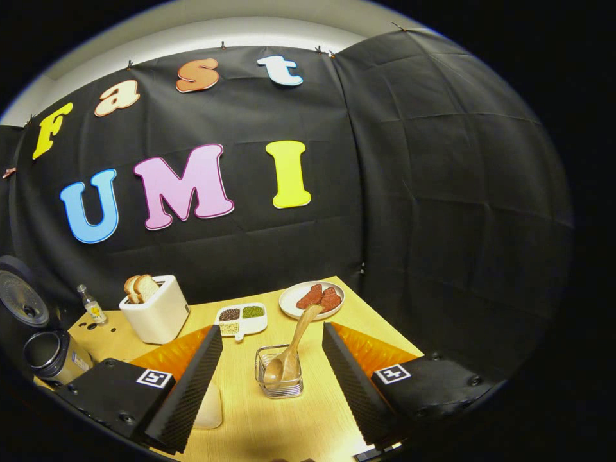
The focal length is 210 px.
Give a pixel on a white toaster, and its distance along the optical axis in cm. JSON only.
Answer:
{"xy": [155, 315], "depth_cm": 37.5}

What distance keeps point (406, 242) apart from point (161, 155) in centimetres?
105.8

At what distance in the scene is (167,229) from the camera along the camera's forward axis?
0.632m

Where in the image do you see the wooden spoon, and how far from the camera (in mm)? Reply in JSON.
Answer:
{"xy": [289, 355], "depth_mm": 272}

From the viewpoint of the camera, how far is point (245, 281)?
31.17 inches

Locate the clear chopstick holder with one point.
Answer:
(278, 378)

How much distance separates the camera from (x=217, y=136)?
661 mm

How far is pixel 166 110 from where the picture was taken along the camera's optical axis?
54.0 cm

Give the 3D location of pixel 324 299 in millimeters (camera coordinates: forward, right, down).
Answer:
(581, 55, 229)

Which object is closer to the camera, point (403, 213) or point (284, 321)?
point (284, 321)

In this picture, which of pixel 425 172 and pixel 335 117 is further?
pixel 335 117

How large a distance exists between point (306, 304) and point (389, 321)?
2.025 ft

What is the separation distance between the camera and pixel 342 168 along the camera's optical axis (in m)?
0.908

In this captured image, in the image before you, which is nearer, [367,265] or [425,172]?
[425,172]

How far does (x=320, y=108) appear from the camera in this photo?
0.824 meters

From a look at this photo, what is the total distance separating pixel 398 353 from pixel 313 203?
0.809 meters

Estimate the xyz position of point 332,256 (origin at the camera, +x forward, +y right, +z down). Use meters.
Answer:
(0.956, 0.118, 0.136)

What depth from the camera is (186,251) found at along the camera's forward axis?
0.675 meters

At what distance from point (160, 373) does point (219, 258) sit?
2.426ft

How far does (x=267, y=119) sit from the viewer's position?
734 mm
